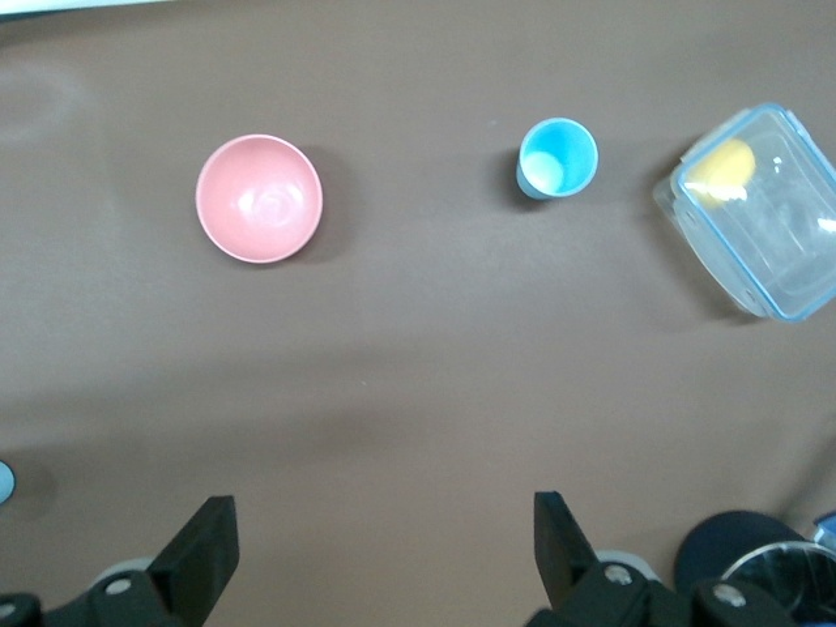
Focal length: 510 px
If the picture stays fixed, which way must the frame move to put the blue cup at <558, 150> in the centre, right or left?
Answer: right
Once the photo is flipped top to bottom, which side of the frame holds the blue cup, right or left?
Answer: right
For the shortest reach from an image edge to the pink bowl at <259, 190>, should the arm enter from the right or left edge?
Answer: left
